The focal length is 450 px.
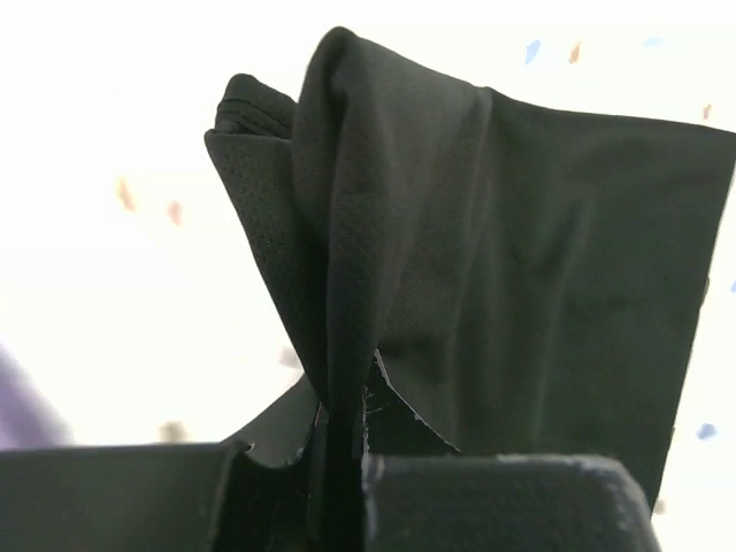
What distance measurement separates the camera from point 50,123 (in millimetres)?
182

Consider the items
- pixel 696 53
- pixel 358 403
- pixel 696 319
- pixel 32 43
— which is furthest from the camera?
pixel 696 319

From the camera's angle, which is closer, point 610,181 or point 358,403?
point 358,403

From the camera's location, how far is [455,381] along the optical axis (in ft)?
0.689

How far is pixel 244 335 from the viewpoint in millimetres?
205

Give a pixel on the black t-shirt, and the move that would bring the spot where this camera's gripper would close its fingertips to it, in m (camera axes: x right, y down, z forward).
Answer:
[495, 265], offset (0.063, -0.031, 0.057)

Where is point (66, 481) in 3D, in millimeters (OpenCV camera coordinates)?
(-22, 14, 32)

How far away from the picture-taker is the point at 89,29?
177 mm

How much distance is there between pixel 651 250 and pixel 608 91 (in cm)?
7.7

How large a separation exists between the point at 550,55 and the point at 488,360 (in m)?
0.140

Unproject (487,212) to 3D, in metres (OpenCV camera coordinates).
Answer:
(0.050, -0.030, 0.199)

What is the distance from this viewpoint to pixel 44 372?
199 millimetres

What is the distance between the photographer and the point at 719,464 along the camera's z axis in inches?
9.54

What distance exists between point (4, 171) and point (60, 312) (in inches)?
2.44

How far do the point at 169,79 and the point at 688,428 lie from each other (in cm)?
30.4

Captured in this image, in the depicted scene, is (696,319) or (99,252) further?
(696,319)

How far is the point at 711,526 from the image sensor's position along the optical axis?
249 mm

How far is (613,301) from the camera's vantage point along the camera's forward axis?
8.48 inches
